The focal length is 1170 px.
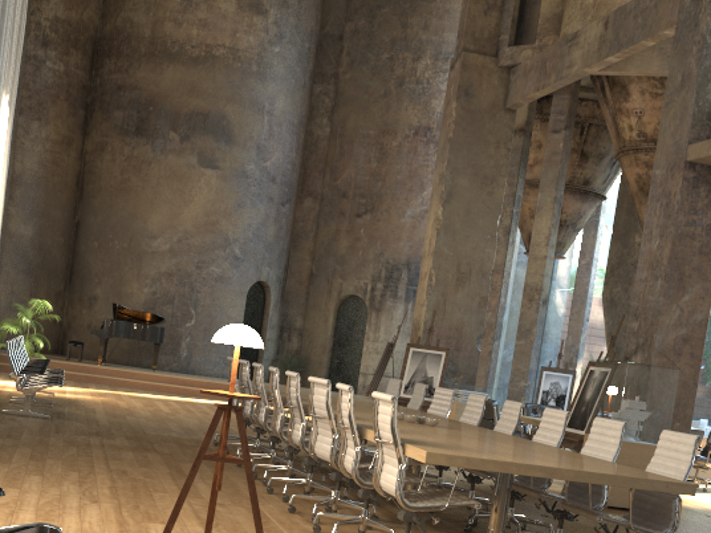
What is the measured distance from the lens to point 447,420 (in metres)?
10.3

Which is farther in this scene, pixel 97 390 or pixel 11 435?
pixel 97 390

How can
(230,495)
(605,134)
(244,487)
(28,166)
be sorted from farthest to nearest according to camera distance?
(28,166), (605,134), (244,487), (230,495)

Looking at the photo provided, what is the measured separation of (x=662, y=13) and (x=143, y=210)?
13322 mm

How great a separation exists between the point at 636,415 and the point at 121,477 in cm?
2120

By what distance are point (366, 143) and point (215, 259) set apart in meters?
4.53

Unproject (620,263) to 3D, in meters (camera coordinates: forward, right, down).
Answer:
(21.12, 4.67, -0.02)

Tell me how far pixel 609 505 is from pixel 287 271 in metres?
16.4

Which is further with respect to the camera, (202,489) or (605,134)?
(605,134)

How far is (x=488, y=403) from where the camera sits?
15.9m

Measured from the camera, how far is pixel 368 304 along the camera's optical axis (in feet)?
87.9

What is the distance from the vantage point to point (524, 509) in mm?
10889

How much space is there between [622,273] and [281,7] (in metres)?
10.2

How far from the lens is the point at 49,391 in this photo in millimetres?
18186

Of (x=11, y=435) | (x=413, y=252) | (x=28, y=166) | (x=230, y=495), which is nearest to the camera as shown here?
(x=230, y=495)

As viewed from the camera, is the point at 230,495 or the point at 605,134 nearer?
the point at 230,495

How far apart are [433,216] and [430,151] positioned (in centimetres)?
680

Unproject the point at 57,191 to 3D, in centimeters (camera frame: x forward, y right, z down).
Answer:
(2581, -654, -163)

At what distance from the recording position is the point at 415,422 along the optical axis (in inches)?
363

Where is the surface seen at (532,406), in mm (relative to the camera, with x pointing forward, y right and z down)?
(17443, 2644, 2091)

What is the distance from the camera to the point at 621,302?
20866mm

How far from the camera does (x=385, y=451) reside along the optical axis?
22.6 feet

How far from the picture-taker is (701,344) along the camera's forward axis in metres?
13.4
